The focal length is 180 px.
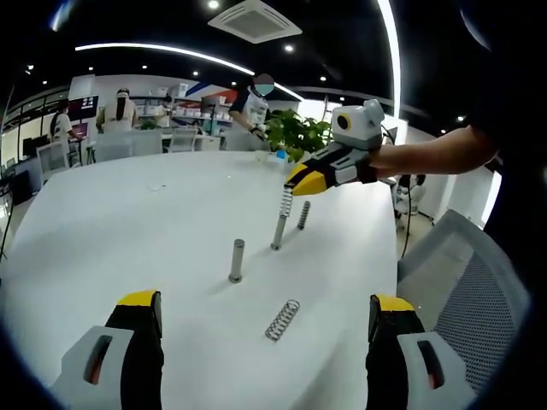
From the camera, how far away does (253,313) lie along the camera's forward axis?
16.9cm

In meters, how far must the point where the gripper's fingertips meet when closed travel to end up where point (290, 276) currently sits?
0.124

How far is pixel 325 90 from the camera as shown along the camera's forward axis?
423.1cm

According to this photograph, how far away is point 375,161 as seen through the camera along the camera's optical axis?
24.3 centimetres

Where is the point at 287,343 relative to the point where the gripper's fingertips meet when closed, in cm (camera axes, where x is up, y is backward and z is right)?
(-6.8, -2.4, 1.3)

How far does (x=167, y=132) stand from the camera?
2.604 m

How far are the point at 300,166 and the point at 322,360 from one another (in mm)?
257

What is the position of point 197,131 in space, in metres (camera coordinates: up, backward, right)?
(1.361, -2.682, -1.246)

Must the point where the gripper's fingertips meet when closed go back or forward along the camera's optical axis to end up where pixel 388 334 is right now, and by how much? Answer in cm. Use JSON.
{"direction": "back", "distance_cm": 6.1}

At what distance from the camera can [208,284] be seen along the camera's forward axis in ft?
0.633

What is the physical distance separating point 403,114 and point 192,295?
577.6cm

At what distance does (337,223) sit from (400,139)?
5187 millimetres

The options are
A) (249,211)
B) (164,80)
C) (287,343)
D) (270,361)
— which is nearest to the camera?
(270,361)

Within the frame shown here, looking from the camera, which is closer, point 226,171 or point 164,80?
point 226,171

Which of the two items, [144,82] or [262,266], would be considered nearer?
[262,266]

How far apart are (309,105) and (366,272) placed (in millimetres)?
6046

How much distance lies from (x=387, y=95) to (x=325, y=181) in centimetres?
521.3

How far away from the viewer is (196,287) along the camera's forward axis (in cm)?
18.3

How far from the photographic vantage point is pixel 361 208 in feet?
1.910

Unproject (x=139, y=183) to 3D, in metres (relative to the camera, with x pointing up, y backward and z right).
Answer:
(0.086, -0.435, -0.392)

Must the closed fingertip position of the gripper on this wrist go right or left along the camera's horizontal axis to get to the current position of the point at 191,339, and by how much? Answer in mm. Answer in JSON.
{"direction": "left", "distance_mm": 76}

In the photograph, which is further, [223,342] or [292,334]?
[292,334]

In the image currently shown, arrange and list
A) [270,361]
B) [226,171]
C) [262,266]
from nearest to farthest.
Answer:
[270,361] < [262,266] < [226,171]

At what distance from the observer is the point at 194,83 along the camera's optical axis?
3.951m

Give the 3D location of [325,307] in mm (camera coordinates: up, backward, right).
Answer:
(-115, -188, 66)

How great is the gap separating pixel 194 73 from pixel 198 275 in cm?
580.7

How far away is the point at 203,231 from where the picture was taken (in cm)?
29.3
